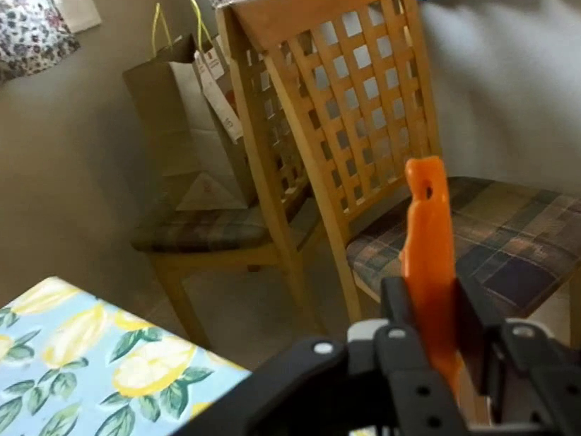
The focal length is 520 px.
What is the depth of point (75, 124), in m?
1.45
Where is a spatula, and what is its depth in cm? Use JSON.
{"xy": [432, 229], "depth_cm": 16.0}
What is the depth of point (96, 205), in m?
1.56
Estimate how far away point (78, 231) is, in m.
1.53
